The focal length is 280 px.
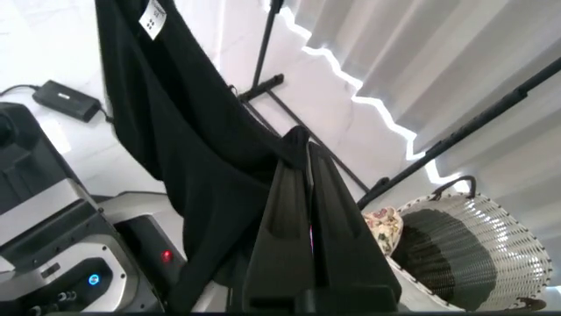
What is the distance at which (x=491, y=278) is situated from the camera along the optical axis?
2.940 feet

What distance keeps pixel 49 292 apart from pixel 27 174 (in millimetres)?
220

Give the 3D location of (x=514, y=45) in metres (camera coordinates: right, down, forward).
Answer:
(0.830, -0.394, 0.981)

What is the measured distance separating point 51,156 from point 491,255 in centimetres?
124.1

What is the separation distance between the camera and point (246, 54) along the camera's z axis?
4.945 feet

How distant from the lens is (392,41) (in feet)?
4.262

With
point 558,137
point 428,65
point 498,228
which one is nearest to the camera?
point 498,228

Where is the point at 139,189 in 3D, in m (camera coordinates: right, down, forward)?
(-0.501, 0.115, 1.031)

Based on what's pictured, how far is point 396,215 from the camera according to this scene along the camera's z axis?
644 mm

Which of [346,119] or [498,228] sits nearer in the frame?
[498,228]

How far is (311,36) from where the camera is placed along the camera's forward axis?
5.220 feet

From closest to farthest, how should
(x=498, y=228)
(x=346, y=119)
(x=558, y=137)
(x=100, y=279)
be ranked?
(x=100, y=279) < (x=498, y=228) < (x=558, y=137) < (x=346, y=119)

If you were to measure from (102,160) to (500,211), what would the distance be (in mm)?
1340

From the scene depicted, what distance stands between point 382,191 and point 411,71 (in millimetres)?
630

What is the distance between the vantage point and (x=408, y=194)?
1.329 m

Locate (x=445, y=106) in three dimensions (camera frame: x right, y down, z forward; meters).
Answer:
(0.758, -0.229, 1.268)

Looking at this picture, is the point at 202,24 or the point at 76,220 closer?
the point at 76,220

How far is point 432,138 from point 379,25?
58.8 centimetres

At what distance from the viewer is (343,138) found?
139.7 cm

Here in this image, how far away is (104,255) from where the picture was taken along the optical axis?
0.499 m

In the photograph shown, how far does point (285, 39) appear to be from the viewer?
1.620 metres

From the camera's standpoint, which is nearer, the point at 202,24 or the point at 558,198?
the point at 558,198

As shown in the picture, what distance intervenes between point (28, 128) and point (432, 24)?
136.6 centimetres
